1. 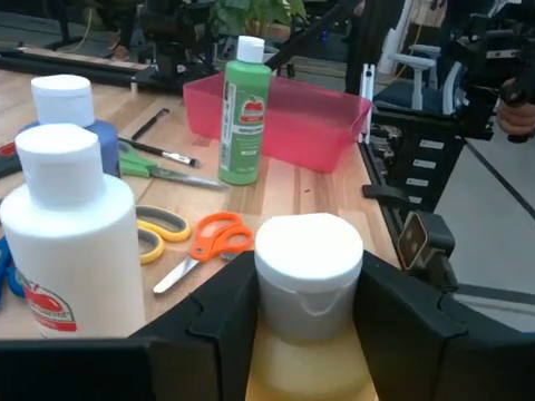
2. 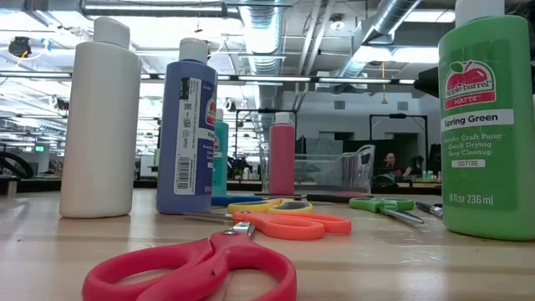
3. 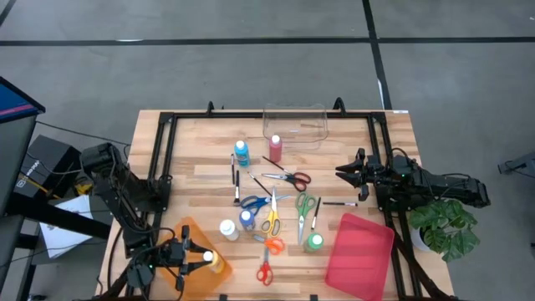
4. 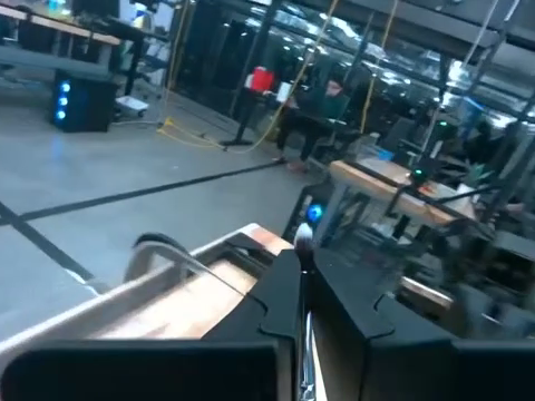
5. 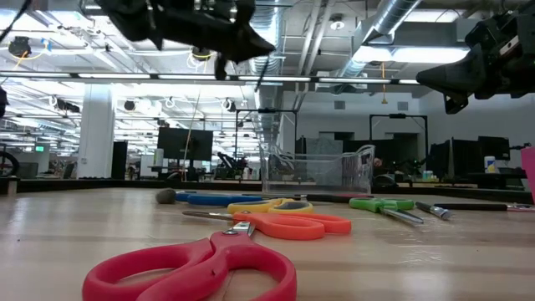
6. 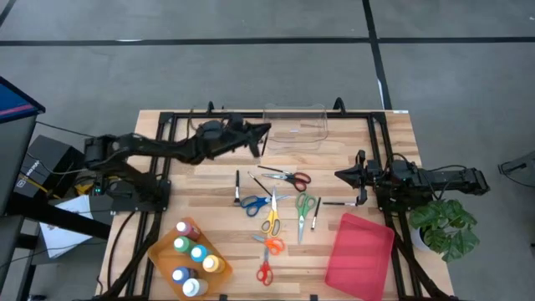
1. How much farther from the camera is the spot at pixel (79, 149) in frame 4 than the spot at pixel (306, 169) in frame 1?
2516 millimeters
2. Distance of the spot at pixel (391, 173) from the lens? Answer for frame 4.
2074 millimeters
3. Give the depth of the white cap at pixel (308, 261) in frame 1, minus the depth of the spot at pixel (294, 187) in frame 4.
-3915 millimeters
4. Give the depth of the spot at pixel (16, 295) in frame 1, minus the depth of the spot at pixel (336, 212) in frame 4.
-1561 millimeters
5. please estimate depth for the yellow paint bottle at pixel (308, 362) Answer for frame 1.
90 millimeters
